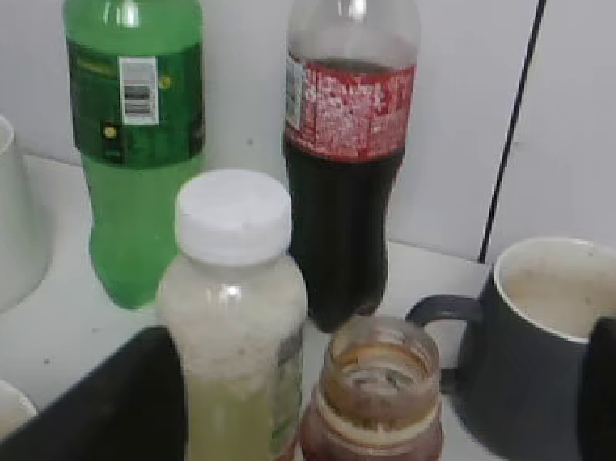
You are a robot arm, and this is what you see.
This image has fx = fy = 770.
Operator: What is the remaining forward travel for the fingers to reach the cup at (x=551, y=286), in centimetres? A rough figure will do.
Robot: approximately 23 centimetres
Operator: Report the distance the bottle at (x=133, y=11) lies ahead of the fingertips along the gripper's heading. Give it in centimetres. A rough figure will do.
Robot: approximately 24 centimetres
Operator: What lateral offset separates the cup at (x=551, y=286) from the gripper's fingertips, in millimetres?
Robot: 84 millimetres right
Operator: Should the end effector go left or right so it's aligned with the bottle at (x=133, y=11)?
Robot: left
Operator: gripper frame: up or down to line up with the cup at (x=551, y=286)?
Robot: down
